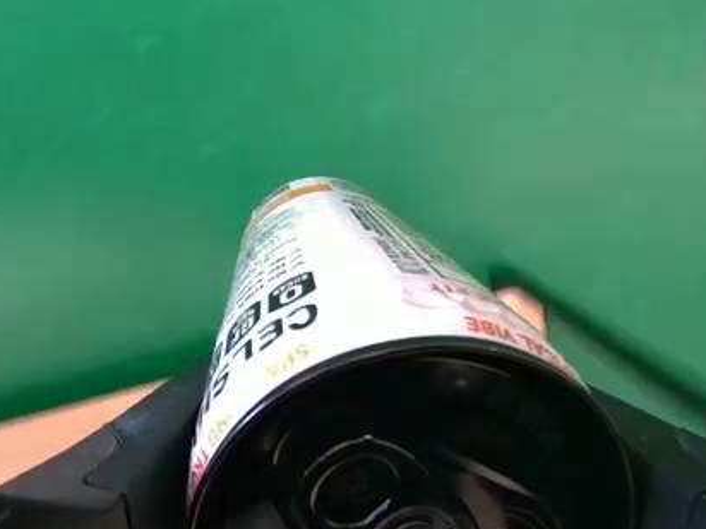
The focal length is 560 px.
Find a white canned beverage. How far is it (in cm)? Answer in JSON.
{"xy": [374, 355], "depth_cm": 6.5}
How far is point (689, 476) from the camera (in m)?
0.063
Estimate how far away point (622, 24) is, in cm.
26.2
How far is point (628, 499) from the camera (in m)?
0.071
